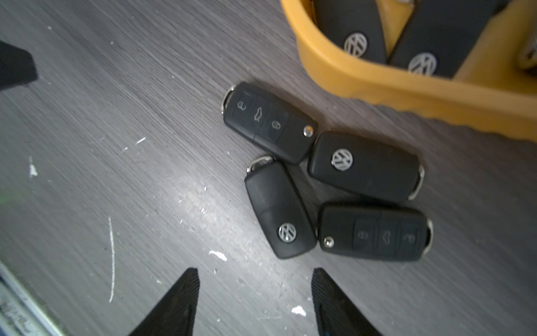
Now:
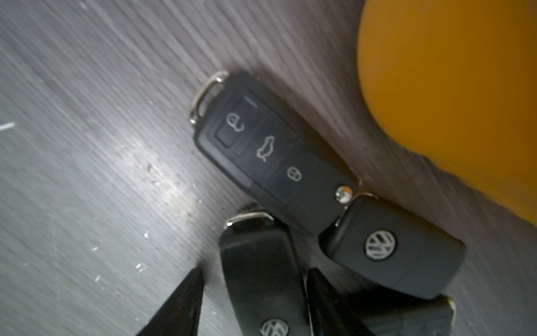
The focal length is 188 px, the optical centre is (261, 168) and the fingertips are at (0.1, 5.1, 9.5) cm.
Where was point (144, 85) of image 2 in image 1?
[199, 104]
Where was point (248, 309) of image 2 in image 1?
[267, 219]
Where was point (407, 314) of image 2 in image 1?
[386, 211]
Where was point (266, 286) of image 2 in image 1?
[276, 202]
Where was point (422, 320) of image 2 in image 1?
[398, 220]
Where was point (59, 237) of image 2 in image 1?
[162, 196]
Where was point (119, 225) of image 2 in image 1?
[191, 184]
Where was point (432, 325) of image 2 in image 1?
[407, 227]
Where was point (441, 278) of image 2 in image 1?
[403, 184]
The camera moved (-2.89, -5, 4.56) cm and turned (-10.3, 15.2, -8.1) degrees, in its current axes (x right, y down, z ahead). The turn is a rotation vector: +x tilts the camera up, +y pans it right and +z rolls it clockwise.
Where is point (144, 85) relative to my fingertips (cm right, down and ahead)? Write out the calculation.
Same point in image 1: (199, 104)
Lens distortion: small, but non-square pixels can throw off triangulation
Estimated depth ≈ 7.6 cm
Right of the camera ≈ -4.7 cm
Down from the camera ≈ -3.2 cm
From the fingertips = (right, down, depth) - fingertips = (-4.7, -3.2, 7.6) - (0.1, 5.1, 9.5) = (-4.8, -8.3, -1.9) cm
Between the fingers? no
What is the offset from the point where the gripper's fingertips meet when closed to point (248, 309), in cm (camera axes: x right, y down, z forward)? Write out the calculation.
Same point in image 1: (267, 219)
Lens distortion: small
Without the rotation = (267, 219) rotated by (10.3, -15.2, 8.1) degrees = (212, 182)
Parallax in y = 182 - 309 = -127 px
Pixels from centre = 182 - 168 = 14 px
Depth = (focal length * move down - pixels from centre * move ahead) / parallax = (188 * (-5) - 14 * 4.56) / (-127) = (-940 - 63.84) / (-127) = -1003.84 / (-127) = 7.9 cm
Right of the camera ≈ -0.5 cm
Down from the camera ≈ 5.5 cm
From the fingertips = (right, down, depth) - fingertips = (-0.5, 5.5, 7.9) - (0.1, 5.1, 9.5) = (-0.6, 0.4, -1.6) cm
Between the fingers? yes
